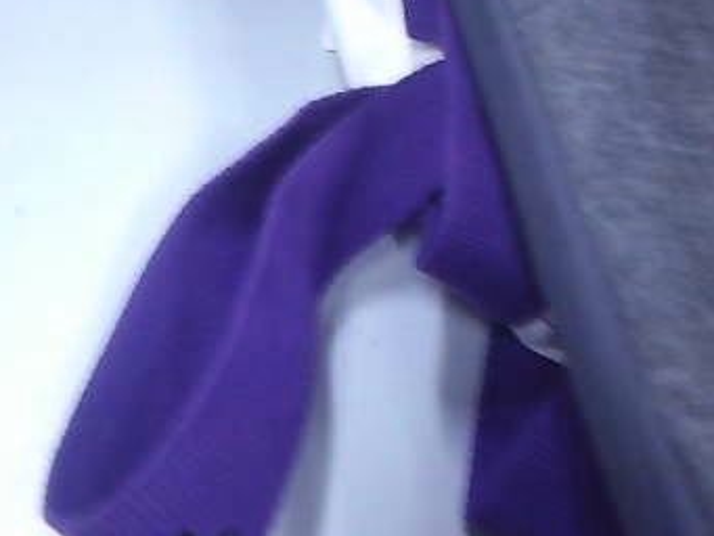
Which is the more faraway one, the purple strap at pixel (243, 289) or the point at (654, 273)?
purple strap at pixel (243, 289)
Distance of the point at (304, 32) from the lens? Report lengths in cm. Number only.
35.9
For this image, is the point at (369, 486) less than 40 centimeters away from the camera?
Yes.
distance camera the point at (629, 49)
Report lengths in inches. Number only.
8.6
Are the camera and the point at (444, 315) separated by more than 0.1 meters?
Yes.
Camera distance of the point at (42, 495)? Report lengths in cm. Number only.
22.5
